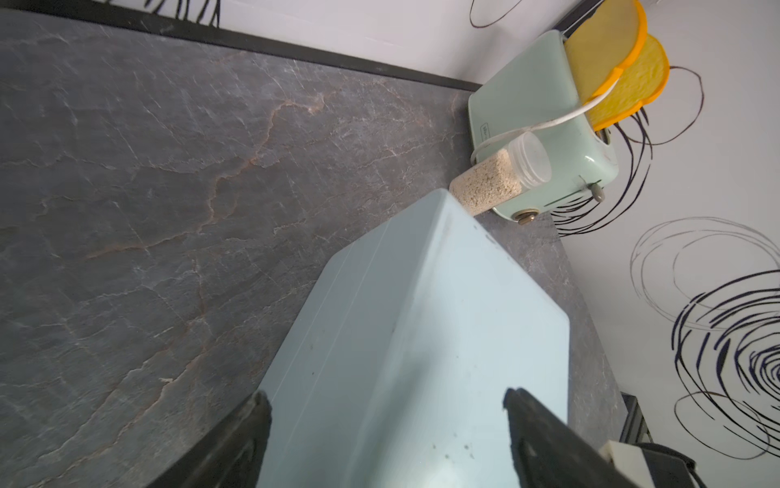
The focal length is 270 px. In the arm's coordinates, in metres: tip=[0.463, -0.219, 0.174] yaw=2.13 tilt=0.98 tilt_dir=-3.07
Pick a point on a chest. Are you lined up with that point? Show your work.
Chest: pixel (422, 338)
Going straight down, the gripper lands at: (386, 400)
Error right in the picture ~ 0.017 m
Error up in the picture ~ 0.020 m
Picture right, in the arm's axes = (cos(yaw), sin(yaw)) = (cos(2.13), sin(2.13)) = (-0.531, 0.848)
Picture up, in the arm's axes = (-sin(yaw), cos(yaw)) = (-0.848, -0.531)
Move = error right * picture right + error up * picture up = 0.017 * (-0.531, 0.848) + 0.020 * (-0.848, -0.531) = (-0.026, 0.004) m
Target = tip + move = (0.463, -0.219) + (-0.026, 0.004) = (0.437, -0.215) m
Distance to move = sqrt((-0.026)**2 + 0.004**2) = 0.026 m
Lined up (within 0.02 m)? 0.026 >= 0.02, so no
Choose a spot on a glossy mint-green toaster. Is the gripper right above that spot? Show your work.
Glossy mint-green toaster: pixel (536, 105)
Going straight down, the gripper lands at: (386, 400)
Error right in the picture ~ 0.276 m
Error up in the picture ~ 0.318 m
Picture right, in the arm's axes = (cos(yaw), sin(yaw)) = (cos(2.13), sin(2.13)) = (-0.531, 0.848)
Picture up, in the arm's axes = (-sin(yaw), cos(yaw)) = (-0.848, -0.531)
Move = error right * picture right + error up * picture up = 0.276 * (-0.531, 0.848) + 0.318 * (-0.848, -0.531) = (-0.416, 0.065) m
Target = tip + move = (0.463, -0.219) + (-0.416, 0.065) = (0.047, -0.154) m
Distance to move = sqrt((-0.416)**2 + 0.065**2) = 0.421 m
Lined up (within 0.02 m)? 0.421 >= 0.02, so no
